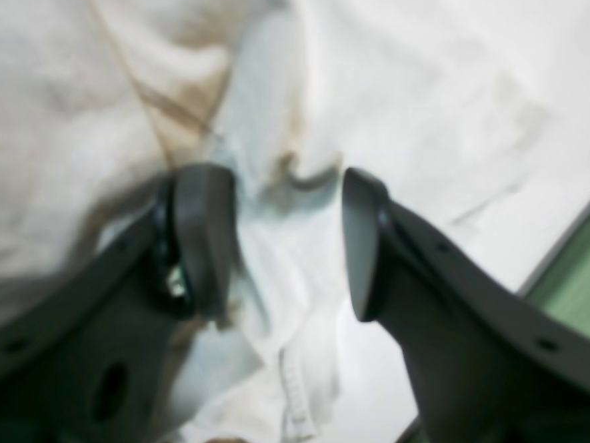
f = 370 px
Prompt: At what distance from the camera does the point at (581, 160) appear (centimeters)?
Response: 17.4 centimeters

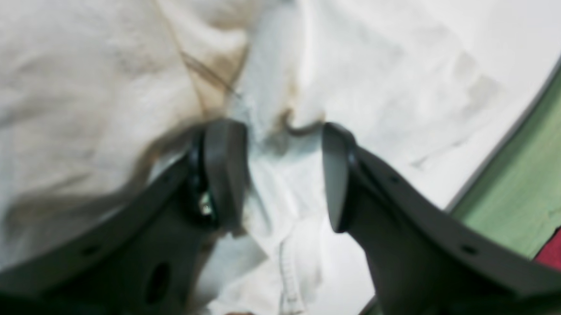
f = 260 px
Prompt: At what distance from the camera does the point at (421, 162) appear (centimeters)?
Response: 14.7 centimeters

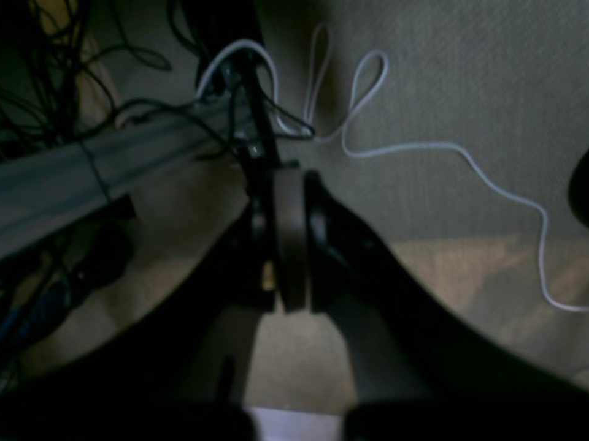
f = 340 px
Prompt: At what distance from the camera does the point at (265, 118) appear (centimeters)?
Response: 62.5 centimeters

